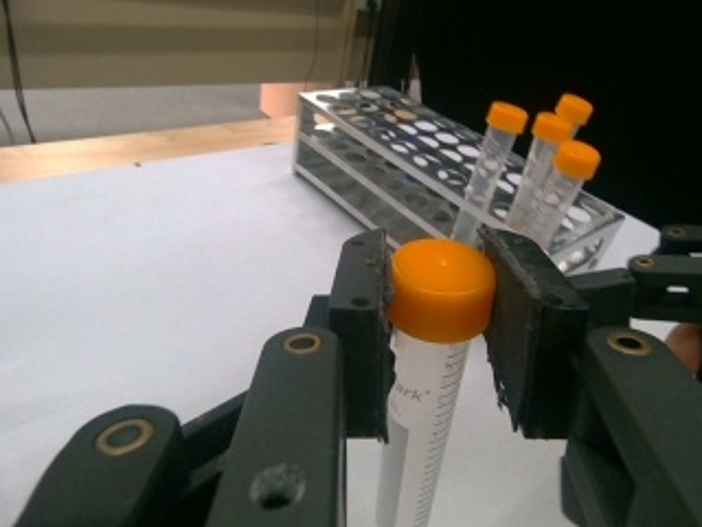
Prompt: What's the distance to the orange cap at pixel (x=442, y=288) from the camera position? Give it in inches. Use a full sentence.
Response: From where the picture was taken, the orange cap at pixel (x=442, y=288) is about 3.1 in away.

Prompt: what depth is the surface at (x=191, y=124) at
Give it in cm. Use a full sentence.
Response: The distance from the camera to the surface at (x=191, y=124) is 207.8 cm.

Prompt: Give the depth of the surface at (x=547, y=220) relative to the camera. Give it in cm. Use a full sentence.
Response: From the lens, the surface at (x=547, y=220) is about 25.5 cm away.

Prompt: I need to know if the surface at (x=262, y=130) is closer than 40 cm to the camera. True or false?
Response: False.

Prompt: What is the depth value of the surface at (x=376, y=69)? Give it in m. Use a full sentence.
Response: Along the camera's viewing axis, the surface at (x=376, y=69) is 1.493 m out.

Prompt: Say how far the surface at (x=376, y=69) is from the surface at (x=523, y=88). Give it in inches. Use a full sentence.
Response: Measured in 3D, the distance from the surface at (x=376, y=69) to the surface at (x=523, y=88) is 19.8 in.

